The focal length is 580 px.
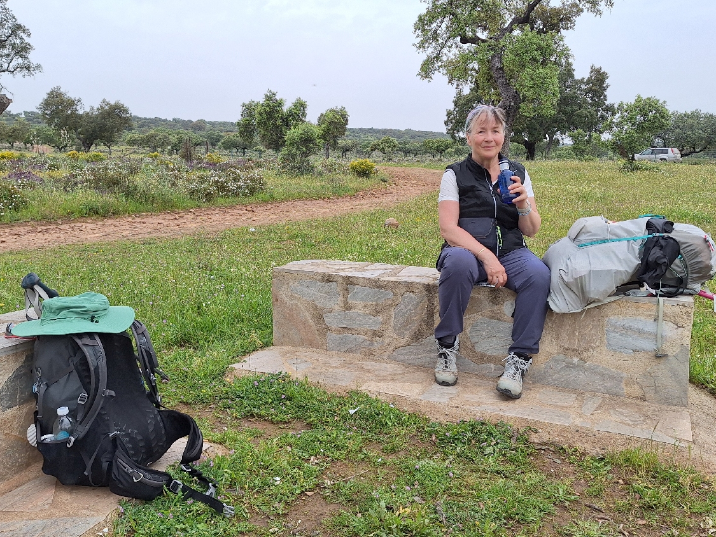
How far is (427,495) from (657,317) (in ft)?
4.96

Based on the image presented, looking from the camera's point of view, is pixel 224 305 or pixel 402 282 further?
pixel 224 305

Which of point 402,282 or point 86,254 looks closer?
point 402,282

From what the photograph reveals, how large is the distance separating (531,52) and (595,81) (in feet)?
87.7

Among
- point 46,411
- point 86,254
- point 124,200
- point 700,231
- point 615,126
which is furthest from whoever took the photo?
point 615,126

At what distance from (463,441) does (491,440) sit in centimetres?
13

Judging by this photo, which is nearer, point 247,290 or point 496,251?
point 496,251

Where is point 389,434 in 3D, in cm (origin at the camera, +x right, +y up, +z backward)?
(15, -81, -283)

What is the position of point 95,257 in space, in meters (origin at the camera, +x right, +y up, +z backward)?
(-3.04, 0.13, -6.64)

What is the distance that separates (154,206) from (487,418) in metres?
9.37

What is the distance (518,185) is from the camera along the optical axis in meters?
3.05

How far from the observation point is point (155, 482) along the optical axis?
2.16 m

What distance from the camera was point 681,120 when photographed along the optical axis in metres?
49.1

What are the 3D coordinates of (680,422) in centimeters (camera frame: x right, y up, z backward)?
(153, -73, -278)

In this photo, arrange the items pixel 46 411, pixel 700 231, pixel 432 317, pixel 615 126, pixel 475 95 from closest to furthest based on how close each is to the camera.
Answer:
pixel 46 411, pixel 700 231, pixel 432 317, pixel 615 126, pixel 475 95

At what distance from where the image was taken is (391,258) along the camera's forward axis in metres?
6.19

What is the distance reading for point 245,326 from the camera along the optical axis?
4272mm

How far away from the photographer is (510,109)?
20716mm

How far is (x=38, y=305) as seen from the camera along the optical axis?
2.38m

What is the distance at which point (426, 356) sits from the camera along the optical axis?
3.51 m

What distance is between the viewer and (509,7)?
19617 mm

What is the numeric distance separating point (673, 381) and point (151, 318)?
135 inches

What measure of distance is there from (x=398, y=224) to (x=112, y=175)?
621 centimetres
